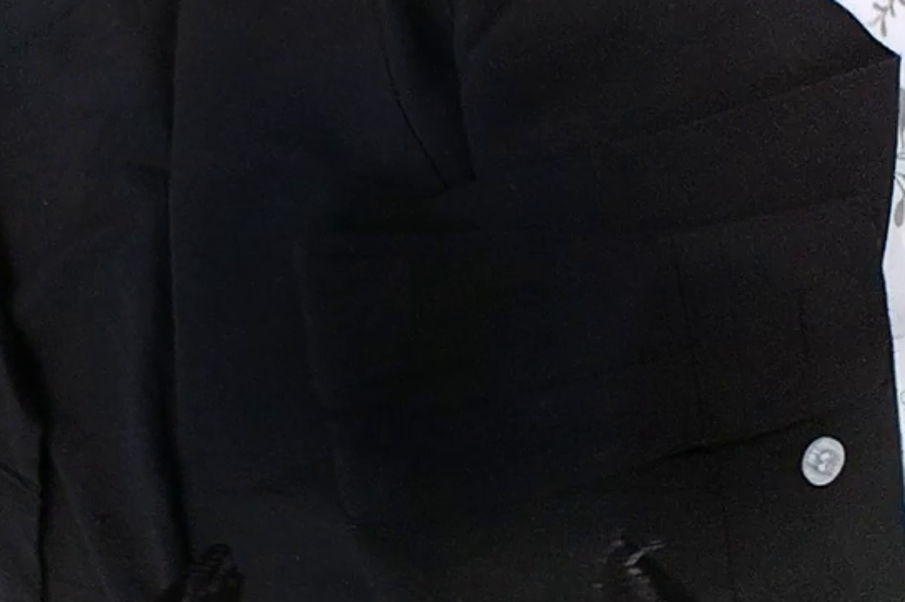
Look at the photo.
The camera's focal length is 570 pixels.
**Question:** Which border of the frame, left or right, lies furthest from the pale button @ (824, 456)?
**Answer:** left

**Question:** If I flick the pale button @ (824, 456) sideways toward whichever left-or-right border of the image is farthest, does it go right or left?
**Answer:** left

